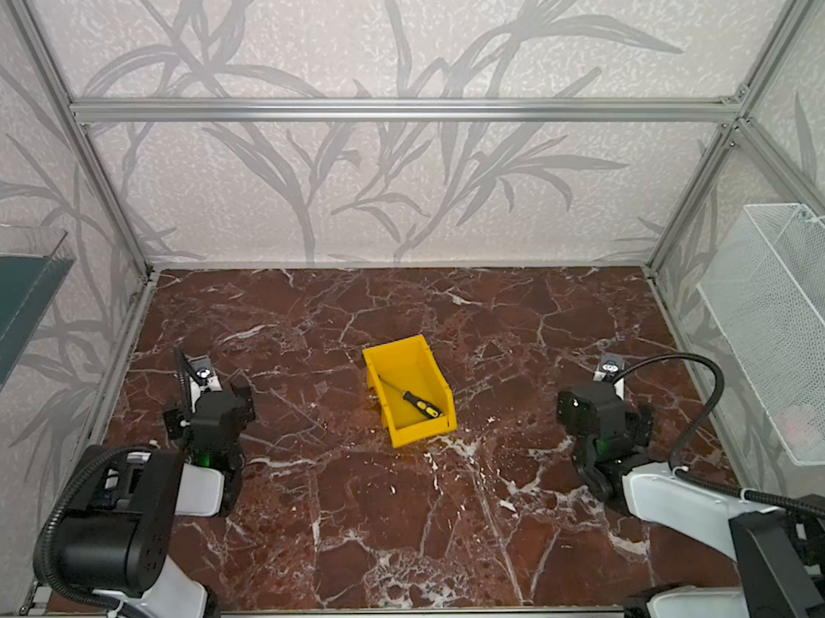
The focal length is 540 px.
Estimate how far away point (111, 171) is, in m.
1.068
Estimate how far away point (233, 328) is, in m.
1.128
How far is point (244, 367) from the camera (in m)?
1.062
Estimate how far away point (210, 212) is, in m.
1.161
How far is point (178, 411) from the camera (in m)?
0.837
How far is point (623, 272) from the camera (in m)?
1.241
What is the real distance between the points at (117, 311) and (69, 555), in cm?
82.1
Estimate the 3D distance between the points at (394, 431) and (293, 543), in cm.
23.9
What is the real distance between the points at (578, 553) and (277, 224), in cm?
85.9
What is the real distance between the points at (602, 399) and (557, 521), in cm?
27.8
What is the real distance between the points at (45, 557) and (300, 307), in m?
0.762
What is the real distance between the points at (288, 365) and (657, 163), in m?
0.843
